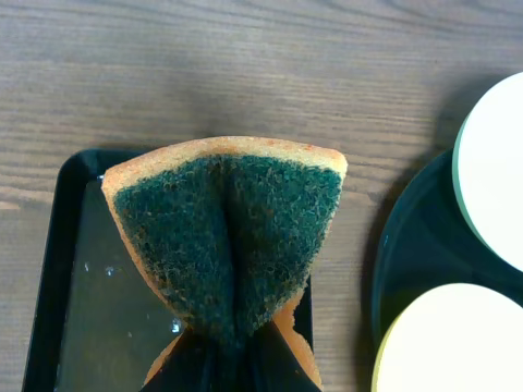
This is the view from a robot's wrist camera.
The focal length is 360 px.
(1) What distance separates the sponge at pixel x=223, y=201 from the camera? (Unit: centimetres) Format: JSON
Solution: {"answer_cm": 7.8}
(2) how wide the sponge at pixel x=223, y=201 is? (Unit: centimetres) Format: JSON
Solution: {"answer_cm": 4.5}
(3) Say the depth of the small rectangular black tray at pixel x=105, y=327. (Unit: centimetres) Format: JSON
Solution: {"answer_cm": 26.5}
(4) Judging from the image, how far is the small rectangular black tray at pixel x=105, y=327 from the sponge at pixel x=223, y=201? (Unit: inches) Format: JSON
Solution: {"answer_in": 9.1}
